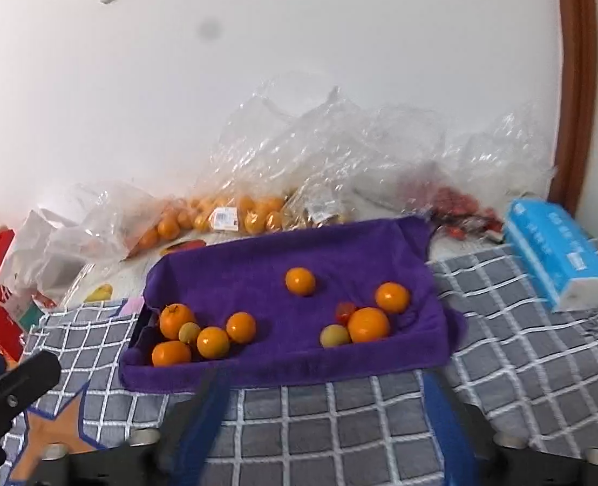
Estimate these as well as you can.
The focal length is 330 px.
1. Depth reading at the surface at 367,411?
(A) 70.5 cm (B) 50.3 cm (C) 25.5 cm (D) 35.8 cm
(C)
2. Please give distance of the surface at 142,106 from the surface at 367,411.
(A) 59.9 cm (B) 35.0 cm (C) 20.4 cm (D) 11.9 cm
(A)
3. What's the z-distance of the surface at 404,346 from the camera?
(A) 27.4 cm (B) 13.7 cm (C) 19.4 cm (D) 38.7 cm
(A)
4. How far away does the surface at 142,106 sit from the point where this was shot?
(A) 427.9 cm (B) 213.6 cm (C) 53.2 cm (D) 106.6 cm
(C)
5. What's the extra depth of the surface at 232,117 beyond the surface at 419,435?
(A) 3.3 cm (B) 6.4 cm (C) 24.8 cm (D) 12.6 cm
(C)
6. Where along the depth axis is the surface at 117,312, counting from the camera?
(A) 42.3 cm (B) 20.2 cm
(A)
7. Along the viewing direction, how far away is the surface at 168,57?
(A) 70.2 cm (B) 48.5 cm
(B)
